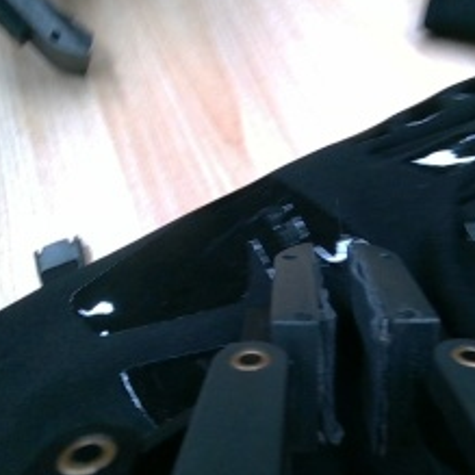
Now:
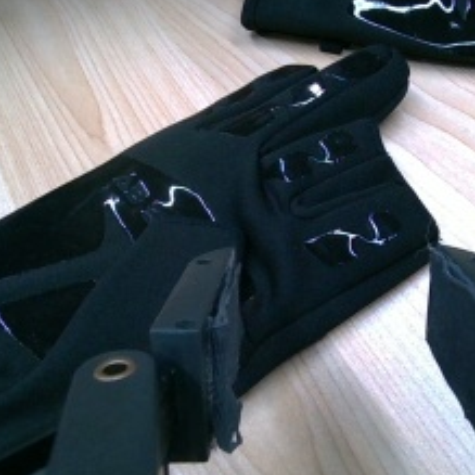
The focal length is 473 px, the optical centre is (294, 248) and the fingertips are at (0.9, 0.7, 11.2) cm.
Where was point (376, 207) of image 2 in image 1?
out of view
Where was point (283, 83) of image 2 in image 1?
out of view
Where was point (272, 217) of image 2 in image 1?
out of view
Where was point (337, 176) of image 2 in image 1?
out of view
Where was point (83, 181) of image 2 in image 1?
[223, 206]
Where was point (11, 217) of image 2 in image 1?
[139, 246]
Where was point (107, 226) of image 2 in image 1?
[251, 272]
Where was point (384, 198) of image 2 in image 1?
out of view
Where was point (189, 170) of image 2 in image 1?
[361, 211]
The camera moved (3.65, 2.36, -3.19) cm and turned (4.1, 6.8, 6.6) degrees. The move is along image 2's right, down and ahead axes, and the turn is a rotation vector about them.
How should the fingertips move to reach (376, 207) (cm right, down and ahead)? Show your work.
Match in image 1: out of view, so can't triangulate
Depth ~ 14.8 cm
Right of the camera = (x - centre x) * depth / focal length = (376 - 294) * 14.8 / 473 = 2.6 cm
Down from the camera = (y - centre y) * depth / focal length = (207 - 248) * 14.8 / 473 = -1.3 cm
From the fingertips = (right, down, depth) - fingertips = (2.6, -1.3, 14.8) - (0.9, 0.7, 11.2) = (1.7, -2.0, 3.6) cm
Is that point where the fingertips would close? no
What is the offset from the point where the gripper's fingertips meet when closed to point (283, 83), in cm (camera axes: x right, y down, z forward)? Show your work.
Match in image 1: out of view, so can't triangulate
Depth ~ 17.3 cm
Right of the camera = (x - centre x) * depth / focal length = (283 - 294) * 17.3 / 473 = -0.4 cm
Down from the camera = (y - centre y) * depth / focal length = (83 - 248) * 17.3 / 473 = -6.0 cm
From the fingertips = (right, down, depth) - fingertips = (-0.4, -6.0, 17.3) - (0.9, 0.7, 11.2) = (-1.3, -6.7, 6.1) cm
Is that point where the fingertips would close? no
